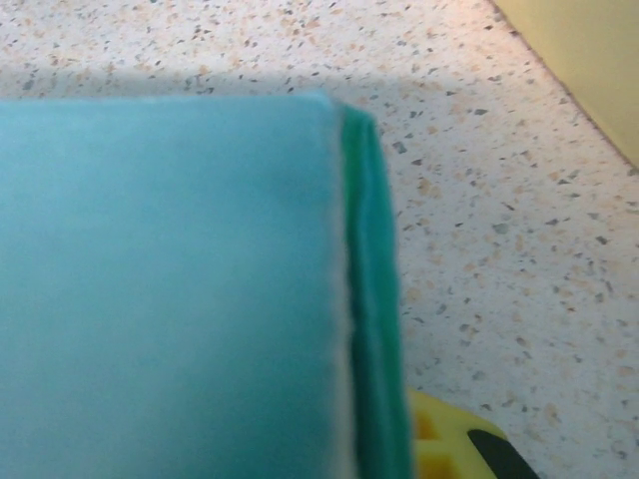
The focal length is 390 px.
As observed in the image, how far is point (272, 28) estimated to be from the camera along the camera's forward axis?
14.7 centimetres

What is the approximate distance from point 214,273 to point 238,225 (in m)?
0.017

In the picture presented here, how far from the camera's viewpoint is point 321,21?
14.4 centimetres

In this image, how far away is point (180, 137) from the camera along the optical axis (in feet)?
0.456

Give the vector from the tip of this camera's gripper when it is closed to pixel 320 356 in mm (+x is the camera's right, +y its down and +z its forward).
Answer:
(-1, -6, 7)

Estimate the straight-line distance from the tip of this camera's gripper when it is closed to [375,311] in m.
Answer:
0.030

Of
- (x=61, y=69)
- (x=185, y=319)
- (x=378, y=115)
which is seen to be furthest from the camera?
(x=61, y=69)

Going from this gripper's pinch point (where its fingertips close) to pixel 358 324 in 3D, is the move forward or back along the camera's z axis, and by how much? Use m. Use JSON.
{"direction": "forward", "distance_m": 0.018}

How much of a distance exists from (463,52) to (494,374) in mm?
104

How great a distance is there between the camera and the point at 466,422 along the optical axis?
0.215 feet

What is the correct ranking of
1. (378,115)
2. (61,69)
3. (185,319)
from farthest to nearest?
(61,69) → (378,115) → (185,319)

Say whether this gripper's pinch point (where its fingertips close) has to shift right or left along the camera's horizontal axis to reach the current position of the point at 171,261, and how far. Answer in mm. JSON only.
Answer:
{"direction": "left", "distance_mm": 46}

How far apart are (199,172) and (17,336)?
0.071 meters

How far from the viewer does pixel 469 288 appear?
0.373ft

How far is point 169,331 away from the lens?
10.7 centimetres

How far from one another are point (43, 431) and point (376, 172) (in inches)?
4.52

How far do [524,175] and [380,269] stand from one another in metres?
0.053

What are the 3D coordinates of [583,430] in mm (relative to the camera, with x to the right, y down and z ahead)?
(69, 49, 101)

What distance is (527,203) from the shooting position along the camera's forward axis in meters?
0.117

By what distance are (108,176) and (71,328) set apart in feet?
0.175

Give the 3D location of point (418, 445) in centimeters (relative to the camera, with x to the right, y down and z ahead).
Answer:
(1.5, 3.1, 6.0)

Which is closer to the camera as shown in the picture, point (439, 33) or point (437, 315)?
point (437, 315)

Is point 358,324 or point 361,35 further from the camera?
point 361,35

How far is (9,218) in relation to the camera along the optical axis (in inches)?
5.14

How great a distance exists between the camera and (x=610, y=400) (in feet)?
0.333

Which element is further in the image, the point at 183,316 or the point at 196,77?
the point at 196,77

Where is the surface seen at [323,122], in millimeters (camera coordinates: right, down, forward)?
(1, -41, 133)
